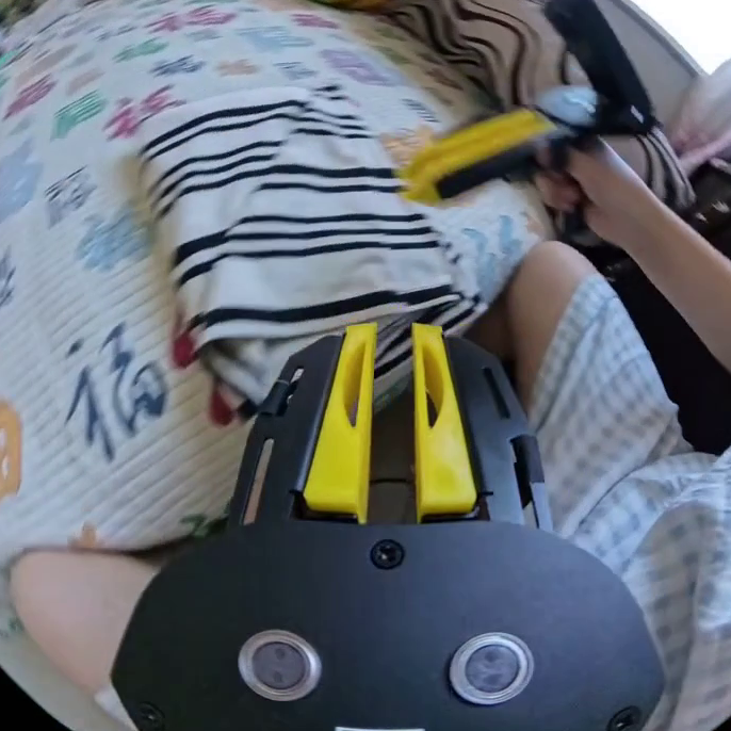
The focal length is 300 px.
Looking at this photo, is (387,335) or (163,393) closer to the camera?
(163,393)

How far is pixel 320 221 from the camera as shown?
1.065ft

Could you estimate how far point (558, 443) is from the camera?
0.291m

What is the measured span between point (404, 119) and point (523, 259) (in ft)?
1.178

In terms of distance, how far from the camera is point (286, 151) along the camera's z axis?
1.056 ft

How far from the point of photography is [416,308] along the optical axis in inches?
13.61

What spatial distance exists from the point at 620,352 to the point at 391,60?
2.843 ft

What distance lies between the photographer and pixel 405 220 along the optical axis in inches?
14.16

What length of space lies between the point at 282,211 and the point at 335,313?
0.459 feet

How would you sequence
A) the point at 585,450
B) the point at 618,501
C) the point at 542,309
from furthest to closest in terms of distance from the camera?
1. the point at 542,309
2. the point at 585,450
3. the point at 618,501

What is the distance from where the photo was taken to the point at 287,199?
1.036ft

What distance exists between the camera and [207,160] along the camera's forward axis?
0.270 m

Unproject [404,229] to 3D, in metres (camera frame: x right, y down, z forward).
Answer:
(0.049, -0.175, 0.357)

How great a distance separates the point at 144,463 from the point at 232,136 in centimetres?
38.3

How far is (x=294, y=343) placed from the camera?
0.292 metres

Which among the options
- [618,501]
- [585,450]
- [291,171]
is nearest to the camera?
[618,501]

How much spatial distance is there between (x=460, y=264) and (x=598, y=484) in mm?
321

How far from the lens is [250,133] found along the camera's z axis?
0.300 m

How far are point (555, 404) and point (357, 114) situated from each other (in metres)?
0.563

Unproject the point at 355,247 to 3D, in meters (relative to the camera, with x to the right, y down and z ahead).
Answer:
(-0.013, -0.137, 0.332)

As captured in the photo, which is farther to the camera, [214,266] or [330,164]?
[330,164]

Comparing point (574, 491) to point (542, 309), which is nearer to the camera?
point (574, 491)

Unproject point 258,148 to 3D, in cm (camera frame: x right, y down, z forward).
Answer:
(-14.6, -27.0, 30.5)
